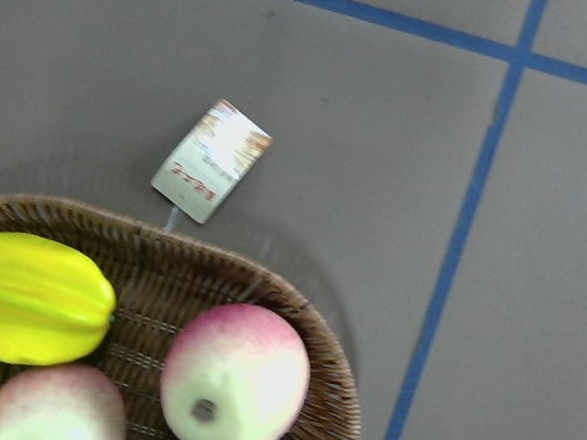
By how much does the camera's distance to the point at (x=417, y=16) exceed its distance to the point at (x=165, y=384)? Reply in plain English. Seen from the camera, the point at (x=417, y=16) lies further off than the point at (x=165, y=384) by about 0.058 metres.
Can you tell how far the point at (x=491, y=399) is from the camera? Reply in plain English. Along the camera's viewing axis, the point at (x=491, y=399) is 0.378 metres out.
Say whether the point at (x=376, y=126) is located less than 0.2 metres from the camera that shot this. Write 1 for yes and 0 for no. 0
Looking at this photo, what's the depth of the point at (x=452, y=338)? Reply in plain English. Measured from the camera, the point at (x=452, y=338) is 0.375 metres away.
